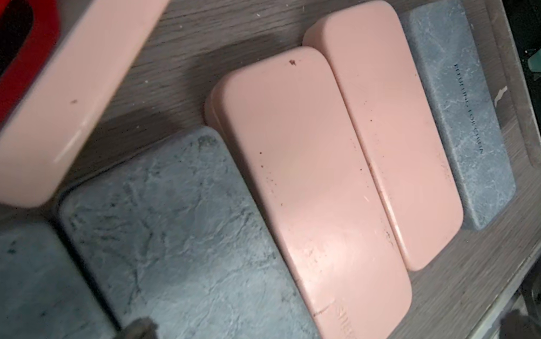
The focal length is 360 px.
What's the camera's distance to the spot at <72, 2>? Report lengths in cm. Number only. 16.9
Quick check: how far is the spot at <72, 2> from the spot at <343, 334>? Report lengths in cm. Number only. 19.7
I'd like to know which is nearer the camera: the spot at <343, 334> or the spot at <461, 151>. spot at <343, 334>
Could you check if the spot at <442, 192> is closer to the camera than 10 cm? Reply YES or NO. NO
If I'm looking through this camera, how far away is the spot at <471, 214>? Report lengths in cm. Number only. 24.7
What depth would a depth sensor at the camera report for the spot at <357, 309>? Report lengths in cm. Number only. 19.9
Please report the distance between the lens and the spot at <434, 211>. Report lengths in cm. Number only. 23.3
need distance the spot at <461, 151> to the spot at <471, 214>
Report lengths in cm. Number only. 4.4
